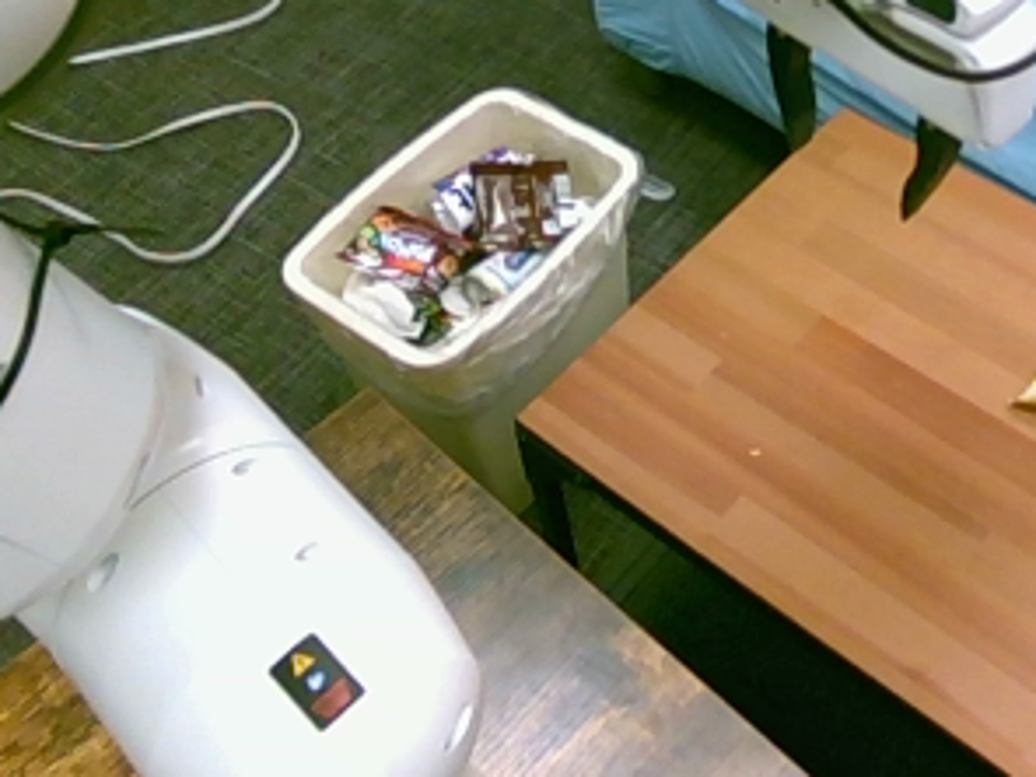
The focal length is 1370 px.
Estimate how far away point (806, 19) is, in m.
0.763
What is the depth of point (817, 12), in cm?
75.3
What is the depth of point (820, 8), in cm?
74.9
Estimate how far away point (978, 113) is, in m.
0.701
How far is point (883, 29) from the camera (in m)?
0.721
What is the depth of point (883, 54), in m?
0.731
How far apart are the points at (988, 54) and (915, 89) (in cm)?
6.8
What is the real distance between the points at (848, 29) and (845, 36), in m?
0.006
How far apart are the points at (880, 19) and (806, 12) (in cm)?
5.3
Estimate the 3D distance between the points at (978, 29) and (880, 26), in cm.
7.1
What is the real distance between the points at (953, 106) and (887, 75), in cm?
4.5
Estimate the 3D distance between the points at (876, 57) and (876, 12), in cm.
2.7
